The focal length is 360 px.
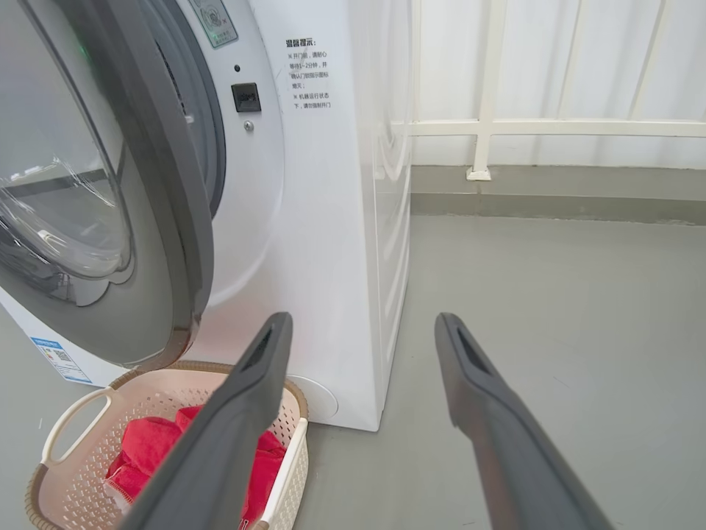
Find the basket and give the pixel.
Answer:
(73, 412)

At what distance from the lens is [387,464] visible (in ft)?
1.67

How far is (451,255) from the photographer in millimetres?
989

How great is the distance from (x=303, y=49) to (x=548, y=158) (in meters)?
1.24

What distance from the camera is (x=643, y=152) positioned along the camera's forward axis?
119.1 centimetres

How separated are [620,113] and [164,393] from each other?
1388 mm

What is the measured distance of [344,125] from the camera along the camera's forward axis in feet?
0.98

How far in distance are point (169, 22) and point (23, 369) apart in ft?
2.72

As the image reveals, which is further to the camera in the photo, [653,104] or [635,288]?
[653,104]

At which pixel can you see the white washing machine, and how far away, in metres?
(323, 221), 0.348 metres

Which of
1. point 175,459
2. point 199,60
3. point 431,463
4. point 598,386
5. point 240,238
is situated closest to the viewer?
point 175,459

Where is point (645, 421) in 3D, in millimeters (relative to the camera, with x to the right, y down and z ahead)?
(457, 243, 534)

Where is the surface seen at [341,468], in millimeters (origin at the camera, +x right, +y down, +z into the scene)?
(-18, 301, 510)

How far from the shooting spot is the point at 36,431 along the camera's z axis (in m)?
0.61

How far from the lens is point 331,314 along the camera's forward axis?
1.346 ft

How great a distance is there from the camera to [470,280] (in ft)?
2.92

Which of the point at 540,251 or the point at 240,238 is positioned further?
the point at 540,251

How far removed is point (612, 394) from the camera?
1.912ft

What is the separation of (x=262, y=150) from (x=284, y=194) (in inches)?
1.77

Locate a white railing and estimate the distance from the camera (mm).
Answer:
[580,128], 1101 mm
